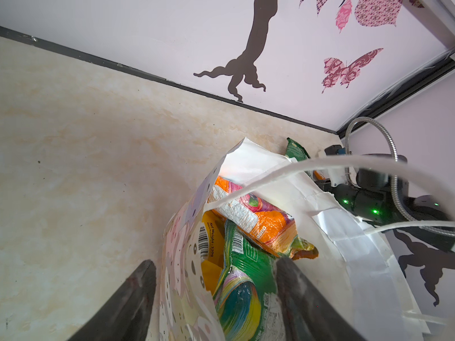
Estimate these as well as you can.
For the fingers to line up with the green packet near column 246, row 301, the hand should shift 1.3 in to the right.
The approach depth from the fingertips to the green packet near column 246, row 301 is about 2.1 in.
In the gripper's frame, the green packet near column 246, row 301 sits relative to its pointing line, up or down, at 4.7 in down.
